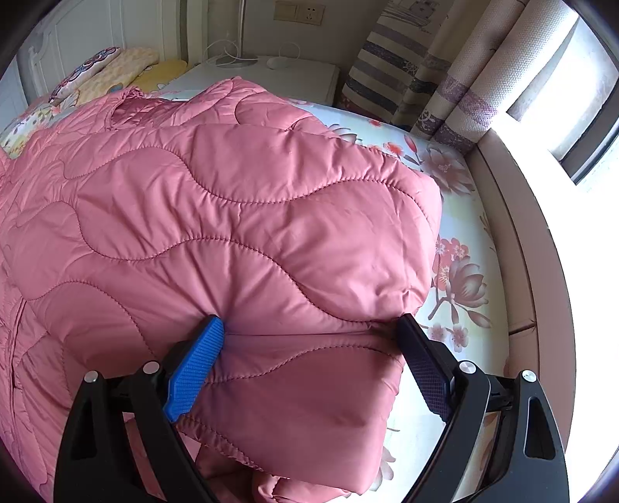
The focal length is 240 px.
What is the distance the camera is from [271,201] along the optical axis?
0.113 meters

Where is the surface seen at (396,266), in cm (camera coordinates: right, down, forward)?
(4.2, 0.7, 11.0)

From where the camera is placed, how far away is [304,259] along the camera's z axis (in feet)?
0.342

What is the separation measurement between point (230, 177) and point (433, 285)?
6.11 inches

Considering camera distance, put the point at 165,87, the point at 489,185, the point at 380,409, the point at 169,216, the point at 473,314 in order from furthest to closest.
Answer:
the point at 165,87
the point at 489,185
the point at 473,314
the point at 169,216
the point at 380,409

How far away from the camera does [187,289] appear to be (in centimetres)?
10.6

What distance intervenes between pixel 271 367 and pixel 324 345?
26mm

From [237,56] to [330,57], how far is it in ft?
1.132

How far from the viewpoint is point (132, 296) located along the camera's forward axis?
0.343 ft

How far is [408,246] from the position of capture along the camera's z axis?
0.114 m

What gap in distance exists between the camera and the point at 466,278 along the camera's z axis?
0.538ft

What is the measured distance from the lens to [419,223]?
4.66 inches

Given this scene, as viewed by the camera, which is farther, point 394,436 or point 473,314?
point 473,314

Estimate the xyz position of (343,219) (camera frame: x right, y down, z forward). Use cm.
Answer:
(1.6, -1.5, 11.0)

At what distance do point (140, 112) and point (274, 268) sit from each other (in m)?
0.256

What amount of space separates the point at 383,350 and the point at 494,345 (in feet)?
0.415

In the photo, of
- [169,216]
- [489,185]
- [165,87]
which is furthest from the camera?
[165,87]

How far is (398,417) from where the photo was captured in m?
0.115

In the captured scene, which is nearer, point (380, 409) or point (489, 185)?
point (380, 409)

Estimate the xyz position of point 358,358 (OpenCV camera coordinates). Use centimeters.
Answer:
(2.2, 4.9, 9.9)

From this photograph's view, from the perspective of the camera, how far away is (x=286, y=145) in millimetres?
123

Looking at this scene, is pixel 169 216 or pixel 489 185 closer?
pixel 169 216

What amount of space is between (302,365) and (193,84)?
76.0 cm
